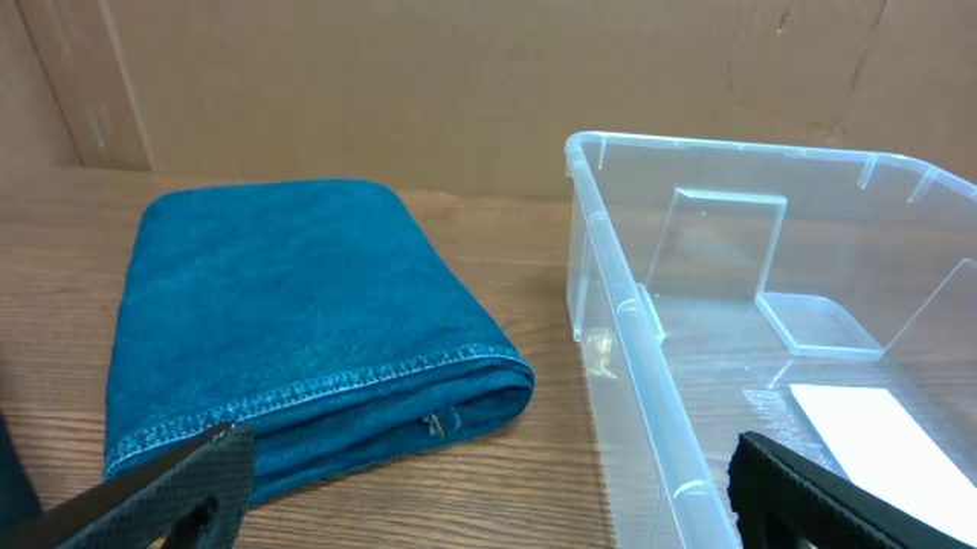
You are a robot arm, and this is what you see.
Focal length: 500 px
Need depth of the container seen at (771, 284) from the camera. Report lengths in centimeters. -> Around 43.3 cm.
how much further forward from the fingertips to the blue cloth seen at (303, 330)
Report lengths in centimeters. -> Around 16.8 cm.
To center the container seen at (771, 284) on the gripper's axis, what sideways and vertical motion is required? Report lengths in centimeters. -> Right: 24.7 cm, down: 12.5 cm.
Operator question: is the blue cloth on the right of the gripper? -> Nope.
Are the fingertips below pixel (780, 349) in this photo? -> Yep.
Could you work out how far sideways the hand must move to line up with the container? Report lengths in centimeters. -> Right: 24.7 cm.
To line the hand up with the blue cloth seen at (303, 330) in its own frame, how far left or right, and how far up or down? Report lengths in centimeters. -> Left: 10.6 cm, down: 7.9 cm.
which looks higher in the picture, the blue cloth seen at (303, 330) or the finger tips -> The blue cloth seen at (303, 330).
